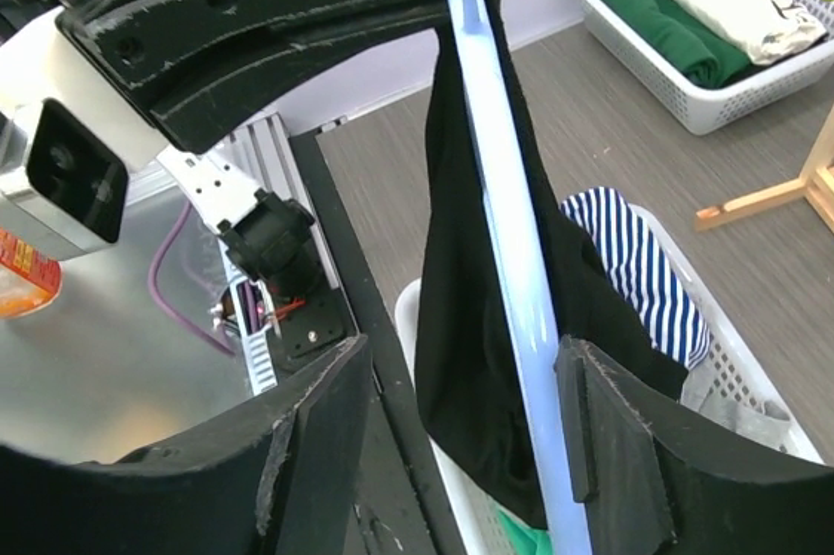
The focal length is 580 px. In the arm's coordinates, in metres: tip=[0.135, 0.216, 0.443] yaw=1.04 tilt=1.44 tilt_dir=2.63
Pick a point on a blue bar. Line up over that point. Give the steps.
Blue bar: pixel (509, 209)
Where the gripper would land: (540, 553)
Gap right in the picture ≈ 0.013 m, ignoring height (the point only appears left of the landing spot because of the viewpoint)
Gap up in the picture ≈ 0.037 m
Picture right, in the arm's axes = (cos(yaw), sin(yaw)) = (cos(1.04), sin(1.04)) = (0.506, 0.862)
Picture up, in the arm's axes = (-sin(yaw), cos(yaw)) = (-0.862, 0.506)
Move = gap right × picture right + gap up × picture up = 0.013 × (0.506, 0.862) + 0.037 × (-0.862, 0.506) = (-0.025, 0.030) m
Goal = tip + move = (0.135, 0.216) + (-0.025, 0.030) = (0.110, 0.246) m
Length of the move = √((-0.025)² + 0.030²) = 0.039 m
Lined up before the move (within 0.02 m)? 0.039 ≥ 0.02, so no
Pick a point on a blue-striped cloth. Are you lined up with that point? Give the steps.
Blue-striped cloth: pixel (638, 269)
Where the gripper would land: (540, 553)
Gap right in the picture ≈ 0.099 m
Gap up in the picture ≈ 0.211 m
Picture right, in the arm's axes = (cos(yaw), sin(yaw)) = (cos(1.04), sin(1.04)) = (0.506, 0.862)
Picture up, in the arm's axes = (-sin(yaw), cos(yaw)) = (-0.862, 0.506)
Move = gap right × picture right + gap up × picture up = 0.099 × (0.506, 0.862) + 0.211 × (-0.862, 0.506) = (-0.132, 0.192) m
Goal = tip + move = (0.135, 0.216) + (-0.132, 0.192) = (0.003, 0.408) m
Length of the move = √((-0.132)² + 0.192²) = 0.233 m
Lined up (within 0.02 m)? 0.233 ≥ 0.02, so no
